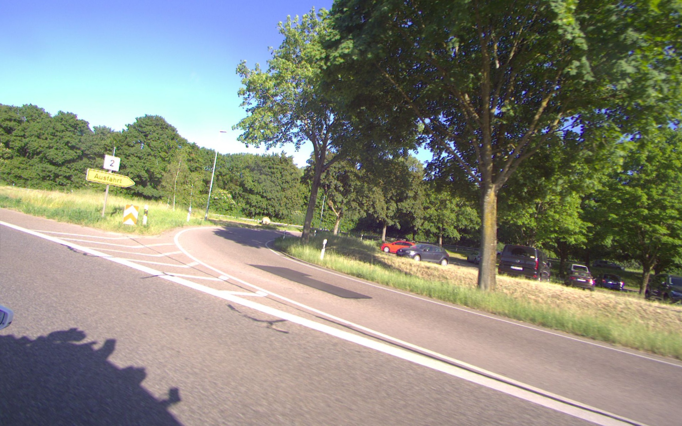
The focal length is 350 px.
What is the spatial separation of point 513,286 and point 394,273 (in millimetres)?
4617

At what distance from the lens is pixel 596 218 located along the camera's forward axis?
1208 inches

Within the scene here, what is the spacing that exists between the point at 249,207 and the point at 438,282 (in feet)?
218

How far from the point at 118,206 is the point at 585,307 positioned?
80.0 ft

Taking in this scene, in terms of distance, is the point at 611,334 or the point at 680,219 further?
the point at 680,219

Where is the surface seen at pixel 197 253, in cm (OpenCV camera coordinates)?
(-494, 102, 1194)

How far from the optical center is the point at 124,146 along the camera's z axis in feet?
209

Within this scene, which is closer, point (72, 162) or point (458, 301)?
point (458, 301)

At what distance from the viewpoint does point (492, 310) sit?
9.31 meters

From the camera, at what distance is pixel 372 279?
12550 millimetres

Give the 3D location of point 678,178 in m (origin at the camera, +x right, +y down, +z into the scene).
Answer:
(24.67, -3.14, 25.73)

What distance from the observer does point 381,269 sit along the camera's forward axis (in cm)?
1479

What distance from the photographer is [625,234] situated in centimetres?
2835

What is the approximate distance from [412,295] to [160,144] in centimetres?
6771

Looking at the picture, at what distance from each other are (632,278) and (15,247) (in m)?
62.1

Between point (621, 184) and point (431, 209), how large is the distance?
88.7 ft

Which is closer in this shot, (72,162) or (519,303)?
(519,303)

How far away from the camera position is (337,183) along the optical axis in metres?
41.4

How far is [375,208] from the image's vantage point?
137ft

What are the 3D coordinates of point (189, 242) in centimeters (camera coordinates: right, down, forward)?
(-653, 84, 1498)

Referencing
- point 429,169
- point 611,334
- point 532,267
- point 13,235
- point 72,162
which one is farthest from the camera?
point 72,162

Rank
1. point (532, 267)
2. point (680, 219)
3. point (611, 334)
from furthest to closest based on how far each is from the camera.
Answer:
point (680, 219), point (532, 267), point (611, 334)

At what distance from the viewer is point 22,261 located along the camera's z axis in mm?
6843
